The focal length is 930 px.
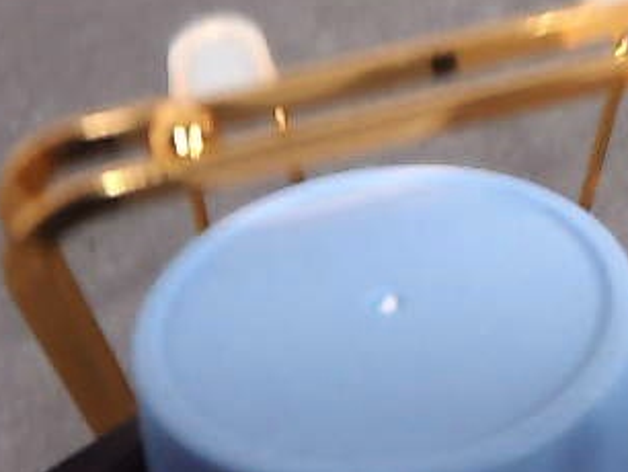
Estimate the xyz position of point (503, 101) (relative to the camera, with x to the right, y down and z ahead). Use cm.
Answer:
(3.0, -2.1, 14.6)

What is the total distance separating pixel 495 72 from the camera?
164 millimetres

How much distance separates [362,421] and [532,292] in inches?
0.91

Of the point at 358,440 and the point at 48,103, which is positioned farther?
the point at 48,103

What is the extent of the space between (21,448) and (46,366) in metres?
0.03

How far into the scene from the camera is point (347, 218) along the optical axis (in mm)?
109

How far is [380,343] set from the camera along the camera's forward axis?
0.09 metres

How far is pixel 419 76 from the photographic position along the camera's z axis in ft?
0.52

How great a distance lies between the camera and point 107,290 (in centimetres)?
36.2

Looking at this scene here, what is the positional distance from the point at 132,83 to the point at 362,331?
1.218 ft

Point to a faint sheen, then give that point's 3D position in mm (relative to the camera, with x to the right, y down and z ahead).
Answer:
(386, 304), at (8, 7, 97)

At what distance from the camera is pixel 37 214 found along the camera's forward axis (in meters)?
0.13

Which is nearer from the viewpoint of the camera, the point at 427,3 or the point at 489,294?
the point at 489,294

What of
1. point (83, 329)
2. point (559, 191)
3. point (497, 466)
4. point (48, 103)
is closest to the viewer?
point (497, 466)

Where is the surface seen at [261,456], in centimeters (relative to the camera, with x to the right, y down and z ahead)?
(-0.5, 2.0, 8.5)

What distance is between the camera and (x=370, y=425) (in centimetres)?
8.6

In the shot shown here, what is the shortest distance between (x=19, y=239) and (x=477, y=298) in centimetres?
6.3

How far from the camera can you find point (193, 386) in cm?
9.3
